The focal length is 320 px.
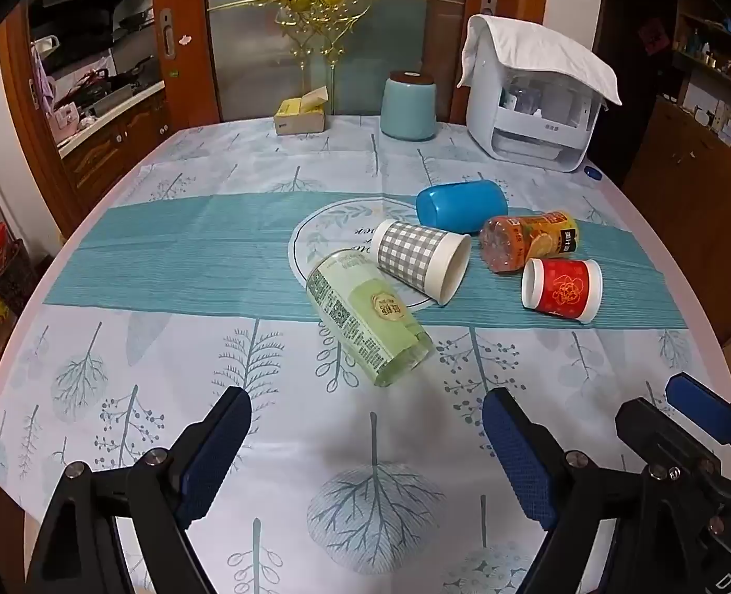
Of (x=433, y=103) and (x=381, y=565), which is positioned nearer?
(x=381, y=565)

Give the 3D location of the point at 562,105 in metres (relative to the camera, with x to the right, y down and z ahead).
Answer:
(0.392, -0.385, 0.466)

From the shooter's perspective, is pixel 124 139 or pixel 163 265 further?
pixel 124 139

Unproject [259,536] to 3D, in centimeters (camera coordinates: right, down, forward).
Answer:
(-7.6, 17.2, 17.5)

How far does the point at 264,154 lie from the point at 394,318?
460 millimetres

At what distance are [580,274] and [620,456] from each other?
19.0 cm

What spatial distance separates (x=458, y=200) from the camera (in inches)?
13.97

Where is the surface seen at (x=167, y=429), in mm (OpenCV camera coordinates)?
(-170, 112, 220)

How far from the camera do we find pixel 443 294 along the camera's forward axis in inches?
12.29

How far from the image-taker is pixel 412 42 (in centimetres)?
58.4

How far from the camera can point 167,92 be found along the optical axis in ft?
2.023

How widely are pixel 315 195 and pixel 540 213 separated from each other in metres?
0.353

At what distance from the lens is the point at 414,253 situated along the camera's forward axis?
0.291m

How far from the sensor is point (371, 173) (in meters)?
0.490

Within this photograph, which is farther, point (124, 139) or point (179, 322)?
point (124, 139)

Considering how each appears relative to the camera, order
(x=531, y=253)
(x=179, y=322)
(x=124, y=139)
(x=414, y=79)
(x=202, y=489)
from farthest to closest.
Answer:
(x=124, y=139) → (x=414, y=79) → (x=531, y=253) → (x=179, y=322) → (x=202, y=489)

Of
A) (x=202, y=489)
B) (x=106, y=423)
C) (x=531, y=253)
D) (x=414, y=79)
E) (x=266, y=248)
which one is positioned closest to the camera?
(x=202, y=489)

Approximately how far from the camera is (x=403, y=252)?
298mm

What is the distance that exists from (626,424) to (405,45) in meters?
0.824

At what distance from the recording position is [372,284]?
0.251 meters

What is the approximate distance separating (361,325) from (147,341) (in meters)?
0.225

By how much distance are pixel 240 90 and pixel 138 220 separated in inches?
18.52

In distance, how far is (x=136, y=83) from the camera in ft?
4.011
